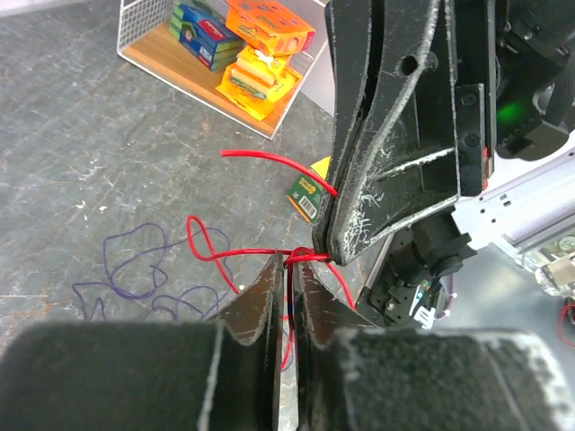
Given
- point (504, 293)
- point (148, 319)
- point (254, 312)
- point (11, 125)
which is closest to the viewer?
point (254, 312)

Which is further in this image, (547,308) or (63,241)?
(547,308)

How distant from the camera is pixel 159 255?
441 mm

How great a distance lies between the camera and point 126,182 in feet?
1.563

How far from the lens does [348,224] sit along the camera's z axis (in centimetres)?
12.3

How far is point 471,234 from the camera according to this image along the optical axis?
1.533 feet

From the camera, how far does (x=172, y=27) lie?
662mm

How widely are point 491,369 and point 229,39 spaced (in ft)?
2.273

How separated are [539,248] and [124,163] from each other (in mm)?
843

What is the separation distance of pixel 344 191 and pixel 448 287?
58.3 cm

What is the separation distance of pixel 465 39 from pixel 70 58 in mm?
608

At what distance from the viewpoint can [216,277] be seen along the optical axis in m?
0.457

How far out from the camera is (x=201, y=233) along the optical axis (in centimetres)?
48.3

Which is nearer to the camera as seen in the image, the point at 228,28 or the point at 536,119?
the point at 536,119

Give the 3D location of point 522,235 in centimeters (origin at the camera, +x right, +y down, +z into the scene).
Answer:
(50.8, 4.3, 77.3)

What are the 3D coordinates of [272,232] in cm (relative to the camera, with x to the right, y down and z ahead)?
(-3.1, 2.4, 53.6)

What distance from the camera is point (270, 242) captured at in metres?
0.523

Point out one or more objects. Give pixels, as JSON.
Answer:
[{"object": "red cable", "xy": [250, 251]}]
